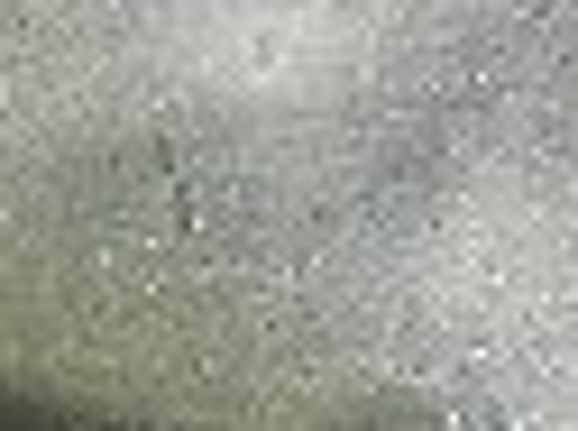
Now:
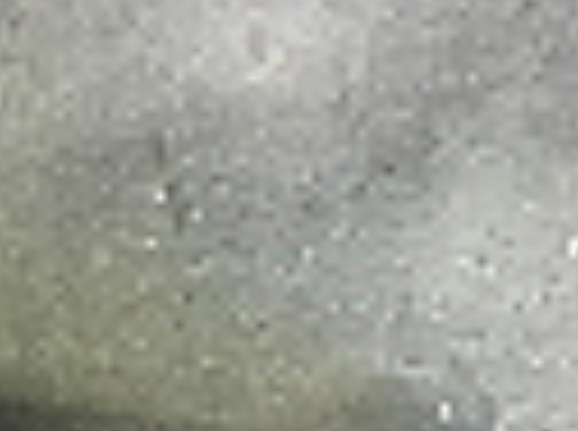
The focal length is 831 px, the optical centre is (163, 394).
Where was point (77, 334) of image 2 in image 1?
[81, 337]
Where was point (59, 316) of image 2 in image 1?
[62, 318]
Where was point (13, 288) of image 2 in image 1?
[16, 290]
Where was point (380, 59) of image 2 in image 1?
[389, 61]
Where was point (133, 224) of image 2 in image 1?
[137, 226]
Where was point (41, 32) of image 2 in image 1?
[49, 32]
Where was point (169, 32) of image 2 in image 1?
[178, 33]
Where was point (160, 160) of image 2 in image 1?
[168, 162]
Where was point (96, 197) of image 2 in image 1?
[102, 198]
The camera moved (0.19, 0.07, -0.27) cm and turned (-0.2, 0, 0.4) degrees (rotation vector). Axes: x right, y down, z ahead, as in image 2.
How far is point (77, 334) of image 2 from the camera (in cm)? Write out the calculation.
Match in image 1: (81, 337)
Lens distortion: small
Corrected for the turn = (81, 337) rotated by (0.2, 0, -0.4) degrees = (81, 335)
Disparity in x = 81 − 77 = 4 px, too small to triangulate
Depth ≈ 43.2 cm
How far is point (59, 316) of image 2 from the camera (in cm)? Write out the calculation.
Match in image 1: (62, 318)
Lens distortion: small
Corrected for the turn = (62, 318) rotated by (0.2, 0, -0.4) degrees = (61, 316)
Disparity in x = 61 − 59 = 2 px, too small to triangulate
Depth ≈ 43.4 cm
